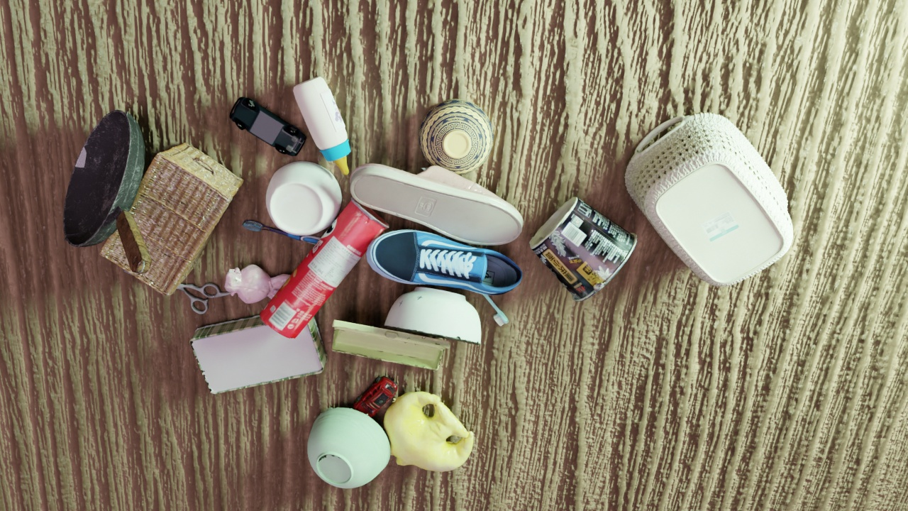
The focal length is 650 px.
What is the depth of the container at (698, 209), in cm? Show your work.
Edges: (656, 126), (764, 269)
Real size across the line of sight ~ 26.3 cm
Apparent size = sqrt((764 - 656)**2 + (269 - 126)**2) = 179 px
Distance from the camera = focal length * real size / apparent size = 650 * 26.3 / 179 = 95.5 cm
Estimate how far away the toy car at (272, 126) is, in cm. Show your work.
Edges: (233, 105), (301, 148)
Real size across the line of sight ~ 12.0 cm
Apparent size = sqrt((301 - 233)**2 + (148 - 105)**2) = 80 px
Distance from the camera = focal length * real size / apparent size = 650 * 12.0 / 80 = 97.5 cm
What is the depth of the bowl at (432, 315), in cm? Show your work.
Edges: (390, 307), (481, 324)
Real size across the line of sight ~ 14.6 cm
Apparent size = sqrt((481 - 390)**2 + (324 - 307)**2) = 93 px
Distance from the camera = focal length * real size / apparent size = 650 * 14.6 / 93 = 102.0 cm
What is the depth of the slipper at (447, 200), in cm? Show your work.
Edges: (350, 176), (521, 233)
Real size across the line of sight ~ 27.0 cm
Apparent size = sqrt((521 - 350)**2 + (233 - 176)**2) = 180 px
Distance from the camera = focal length * real size / apparent size = 650 * 27.0 / 180 = 97.5 cm
